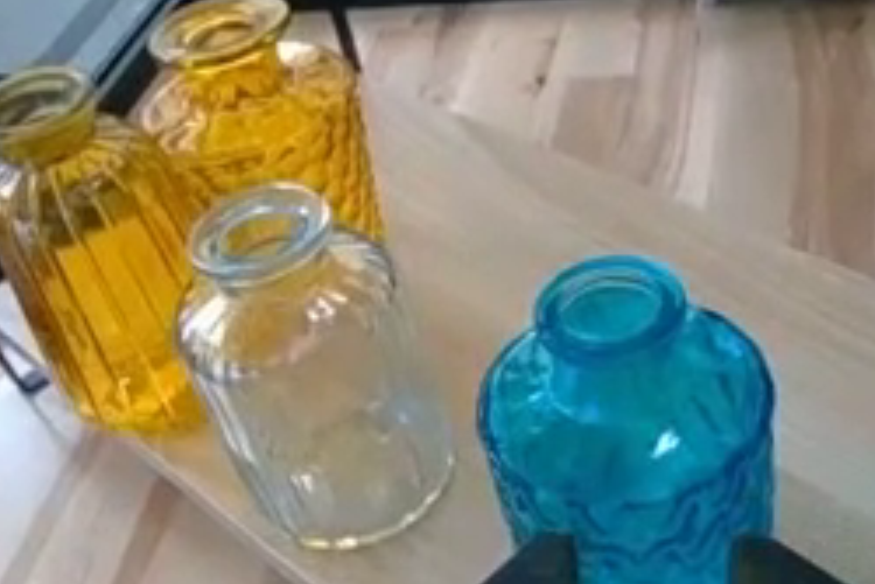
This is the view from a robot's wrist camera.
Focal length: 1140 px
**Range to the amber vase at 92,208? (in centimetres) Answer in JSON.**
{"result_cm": 32.6}

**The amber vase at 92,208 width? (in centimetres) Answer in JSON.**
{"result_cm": 6.2}

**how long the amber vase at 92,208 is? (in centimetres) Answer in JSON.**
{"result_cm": 11.7}

